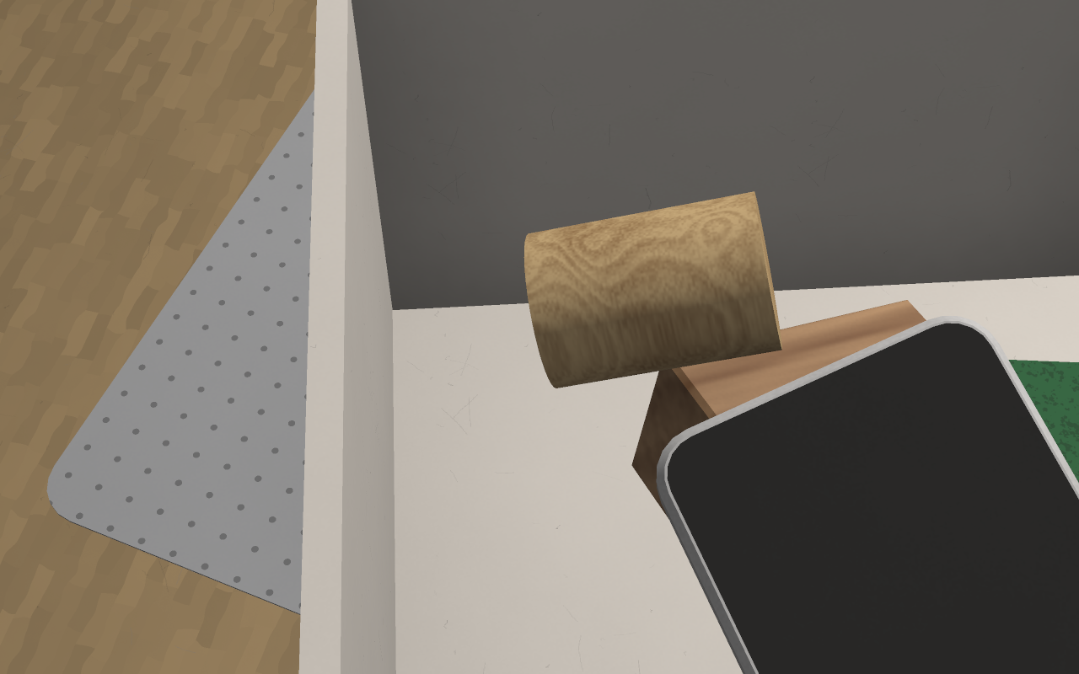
Find the real distance, not the image one, between the cylinder at <652, 291> and the spot at <300, 483>. Round it. Tell me briefly.
Around 14 centimetres, point to point.
At what distance from the camera does the cylinder at <652, 291> appear? Round it. Tell me briefly.
About 31 centimetres from the camera.
Distance from camera: which is greater, the spot at <300, 483> or the spot at <775, 1>? Answer in a sentence.
That would be the spot at <300, 483>.
What's the camera depth reading for the spot at <681, 160>? Round it. Answer in a sentence.
The depth is 39 centimetres.
How far is the spot at <596, 279> from me, looking through this camera? Round it. Answer in a sentence.
It's roughly 31 centimetres from the lens.
How far apart are the spot at <1074, 461> and the spot at <573, 597> in real space, point to point? Round it. Tell me briefly.
Approximately 12 centimetres.
The spot at <106, 457> and the spot at <596, 279>: distance? Round it. Tell me briefly.
Straight line: 16 centimetres.
